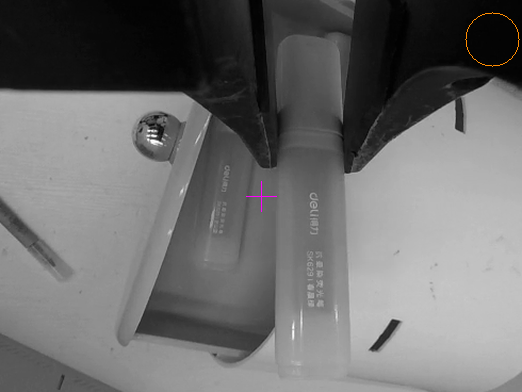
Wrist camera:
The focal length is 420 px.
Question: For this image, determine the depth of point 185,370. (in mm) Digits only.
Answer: 420

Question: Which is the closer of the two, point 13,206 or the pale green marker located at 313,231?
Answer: pale green marker located at 313,231

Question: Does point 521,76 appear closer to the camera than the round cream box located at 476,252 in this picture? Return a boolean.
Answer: true

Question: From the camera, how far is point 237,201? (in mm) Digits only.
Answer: 220

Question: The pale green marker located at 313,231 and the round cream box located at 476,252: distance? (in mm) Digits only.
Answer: 113

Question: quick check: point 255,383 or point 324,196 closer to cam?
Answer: point 324,196

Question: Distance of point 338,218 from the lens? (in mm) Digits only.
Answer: 131

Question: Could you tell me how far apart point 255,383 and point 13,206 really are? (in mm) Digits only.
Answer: 289

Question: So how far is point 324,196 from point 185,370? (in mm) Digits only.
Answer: 350

